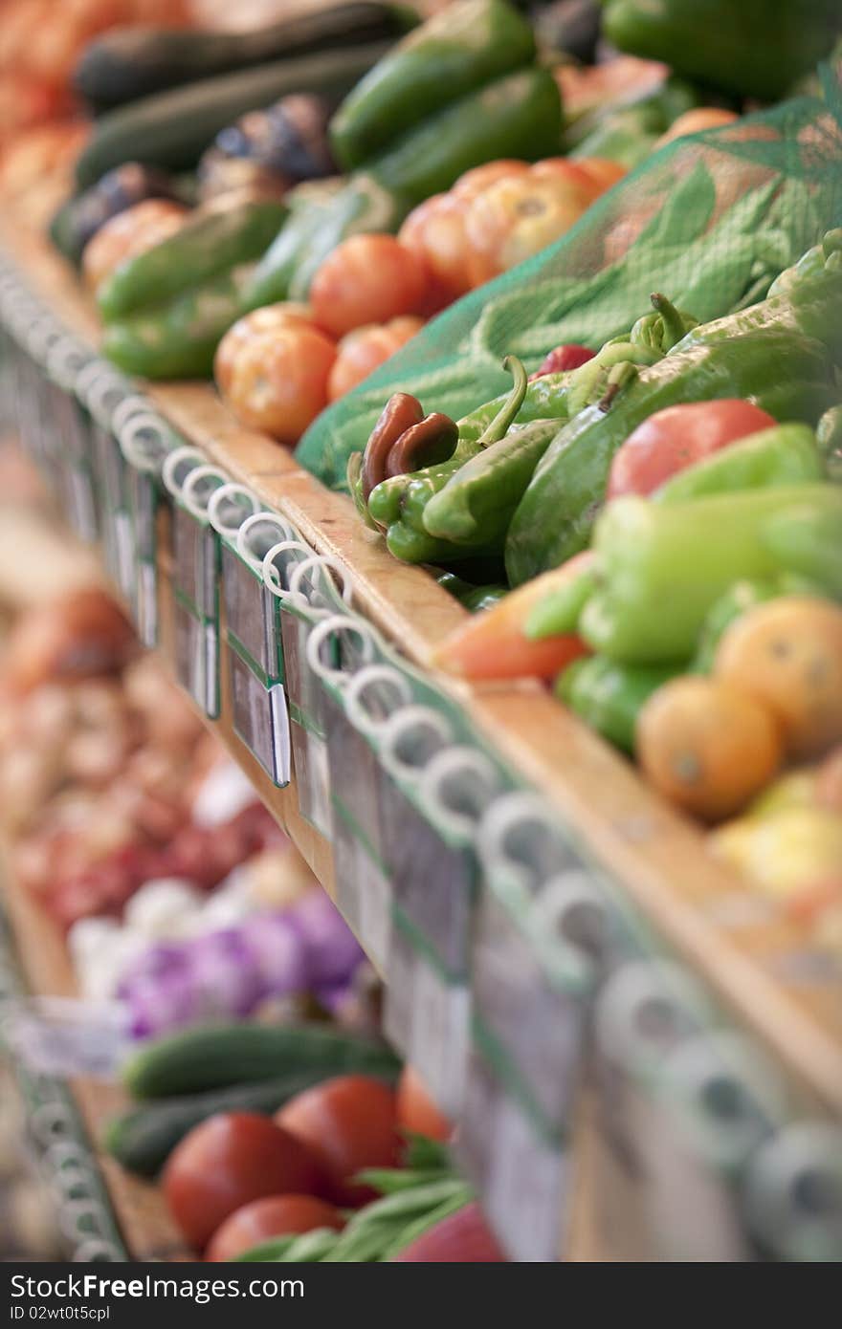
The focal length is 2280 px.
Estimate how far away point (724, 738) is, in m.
0.607
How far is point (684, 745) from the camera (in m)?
0.611
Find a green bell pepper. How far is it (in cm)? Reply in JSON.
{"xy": [191, 256], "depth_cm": 126.8}
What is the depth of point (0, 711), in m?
1.847
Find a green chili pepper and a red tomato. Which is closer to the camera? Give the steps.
Green chili pepper: pixel (427, 481), depth ≈ 80.0 cm
Red tomato: pixel (680, 442), depth ≈ 70.8 cm
Comparison: 70.8 < 80.0
Closer: red tomato
